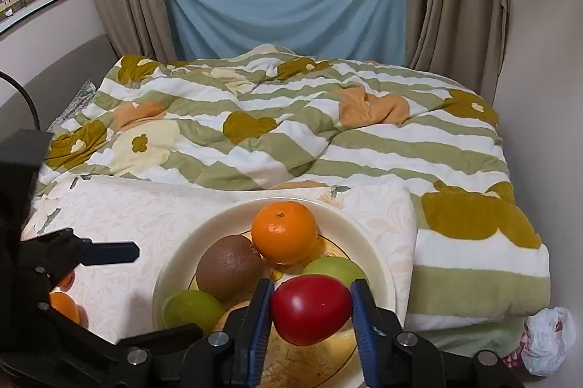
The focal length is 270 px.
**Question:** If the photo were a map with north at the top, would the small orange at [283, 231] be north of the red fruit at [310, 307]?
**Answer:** Yes.

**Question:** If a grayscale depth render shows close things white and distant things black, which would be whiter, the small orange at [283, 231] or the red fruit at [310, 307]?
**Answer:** The red fruit.

